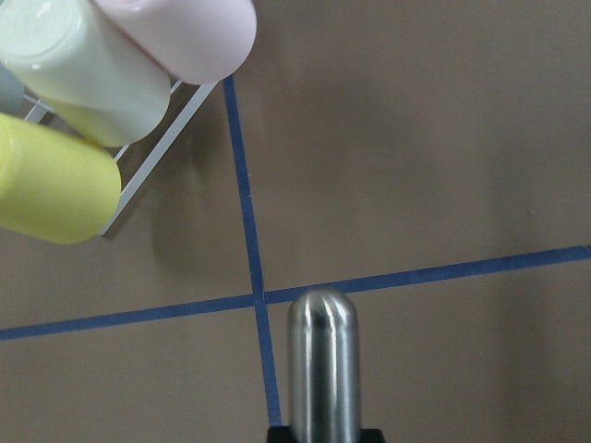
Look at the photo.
- Distance, the spot at pixel <393, 320> to the spot at pixel <540, 153>, in centimetres?
- 15.9 cm
- Distance, the spot at pixel <74, 116> to the spot at pixel <167, 200>, in centimetres?
- 12.1 cm
- Distance, the spot at pixel <33, 247> to the spot at pixel <93, 340>, in centimetres?
- 10.6 cm
- Estimate how far from the lens the spot at pixel <74, 116> is. In centimetres, please.
- 25.7 cm
- What's the z-distance of the spot at pixel <393, 320> from the camera, in centimetres?
- 31.3 cm
- For my depth test, please say which of the spot at pixel <33, 247> and the spot at pixel <565, 328> is the farther object.
- the spot at pixel <33, 247>
- Which one's further back, the spot at pixel <93, 340> or the spot at pixel <540, 153>?
- the spot at pixel <93, 340>
- Distance of the spot at pixel <167, 200> from the lens, in centimetres?
- 36.7 cm
